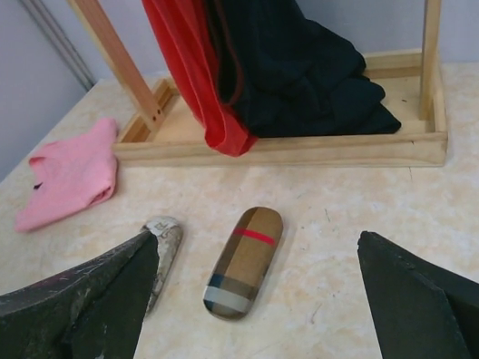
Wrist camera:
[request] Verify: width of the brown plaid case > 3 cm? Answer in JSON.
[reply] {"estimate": true}
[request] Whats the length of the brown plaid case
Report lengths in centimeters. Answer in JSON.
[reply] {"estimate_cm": 15.4}
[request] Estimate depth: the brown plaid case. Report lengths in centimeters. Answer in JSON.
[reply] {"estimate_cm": 45.0}
